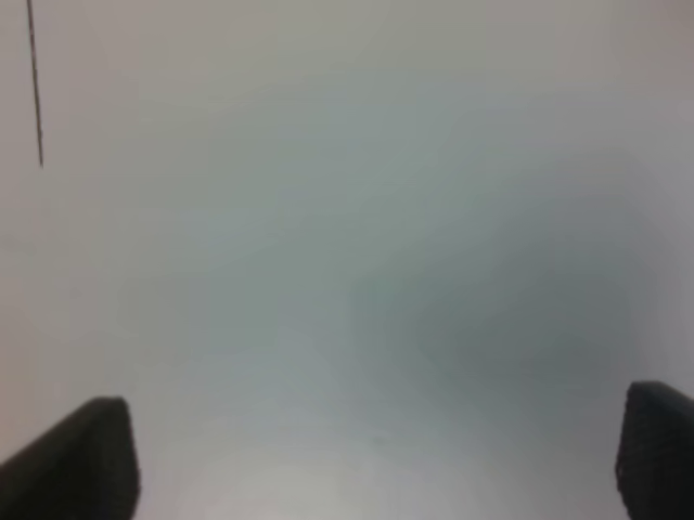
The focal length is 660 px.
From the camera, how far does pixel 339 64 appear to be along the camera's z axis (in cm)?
39.8

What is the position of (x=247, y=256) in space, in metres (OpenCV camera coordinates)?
(-0.058, -0.003, 0.374)

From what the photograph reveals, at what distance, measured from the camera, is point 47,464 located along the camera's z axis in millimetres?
92

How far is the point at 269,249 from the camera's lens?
374 millimetres

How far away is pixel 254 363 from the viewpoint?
0.36 meters

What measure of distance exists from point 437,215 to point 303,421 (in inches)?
5.35

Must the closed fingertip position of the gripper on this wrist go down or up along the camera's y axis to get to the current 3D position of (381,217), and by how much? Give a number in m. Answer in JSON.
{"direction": "up", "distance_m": 0.055}

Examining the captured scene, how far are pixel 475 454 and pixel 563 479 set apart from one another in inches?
1.76

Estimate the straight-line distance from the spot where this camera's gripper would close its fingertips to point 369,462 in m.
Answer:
0.24

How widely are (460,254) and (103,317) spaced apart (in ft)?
0.66

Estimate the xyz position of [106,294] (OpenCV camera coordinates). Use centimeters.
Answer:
(-13.6, 1.9, 37.4)

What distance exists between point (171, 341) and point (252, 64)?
0.565 feet

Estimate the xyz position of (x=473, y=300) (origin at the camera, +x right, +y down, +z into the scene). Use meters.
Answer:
(0.068, 0.022, 0.360)

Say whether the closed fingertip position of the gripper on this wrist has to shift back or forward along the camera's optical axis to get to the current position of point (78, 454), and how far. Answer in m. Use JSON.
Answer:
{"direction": "back", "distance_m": 0.022}

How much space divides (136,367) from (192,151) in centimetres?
12.9

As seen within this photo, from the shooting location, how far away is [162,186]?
15.23 inches

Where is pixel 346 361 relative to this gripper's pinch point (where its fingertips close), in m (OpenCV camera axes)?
(-0.004, 0.024, 0.236)

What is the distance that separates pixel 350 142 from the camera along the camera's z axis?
386 millimetres

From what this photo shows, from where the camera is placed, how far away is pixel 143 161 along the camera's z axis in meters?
0.39

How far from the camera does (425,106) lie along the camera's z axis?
1.275 ft

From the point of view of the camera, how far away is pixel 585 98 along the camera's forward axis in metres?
0.38

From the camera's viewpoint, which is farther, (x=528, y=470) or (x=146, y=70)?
(x=146, y=70)

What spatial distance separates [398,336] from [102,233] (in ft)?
0.59

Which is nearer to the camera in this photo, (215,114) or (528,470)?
(528,470)
